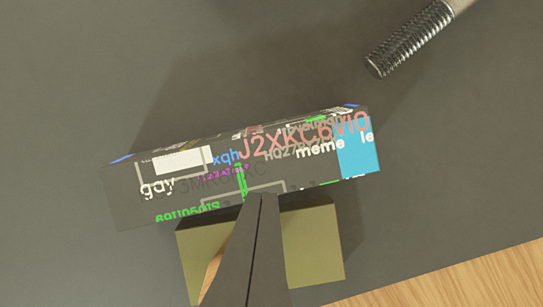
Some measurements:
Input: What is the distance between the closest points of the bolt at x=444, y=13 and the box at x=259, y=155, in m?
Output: 0.019 m
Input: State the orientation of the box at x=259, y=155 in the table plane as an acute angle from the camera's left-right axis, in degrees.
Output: 13 deg
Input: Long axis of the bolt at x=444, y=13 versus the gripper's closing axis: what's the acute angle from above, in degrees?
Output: 41 deg
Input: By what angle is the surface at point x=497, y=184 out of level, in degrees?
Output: 0 deg
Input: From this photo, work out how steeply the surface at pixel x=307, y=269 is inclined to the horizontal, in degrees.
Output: 0 deg
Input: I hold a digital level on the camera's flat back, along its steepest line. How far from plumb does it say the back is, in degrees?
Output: 81 deg
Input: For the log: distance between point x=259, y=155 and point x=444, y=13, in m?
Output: 0.124 m
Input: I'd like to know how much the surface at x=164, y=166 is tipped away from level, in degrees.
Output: 0 deg
